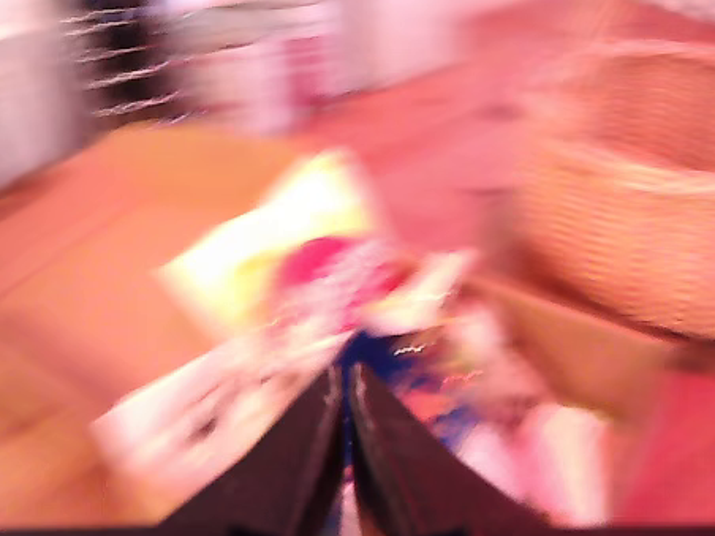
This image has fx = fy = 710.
**Compute the norm of the vector from point <695, 381> to the bags located at <277, 241>. Measure in inches.**
Best guess: 10.3 in.

**what is distance between point <590, 29> and point <358, 277>
Measure in inches.**
I get 22.8 in.

**Which is farther from the spot the photo was taken from, point <280, 451> or the bags located at <277, 241>?**
The bags located at <277, 241>, I'd say.

**Where along the depth axis is point <353, 323>, counting from the camera? Measure in inches.**
Maybe 16.2 in.

**Tell me how far into the scene point <358, 277> sits, measured from the camera. Measure in inches.**
Depth: 16.7 in.

**camera-to-point <590, 29> minus camera-to-point <272, 483>? Measure in inches.**
29.8 in, approximately.

**Estimate, in the real 3D scene, the distance from point <280, 451> to point <563, 203>. Measure in inches.**
It comes to 15.0 in.

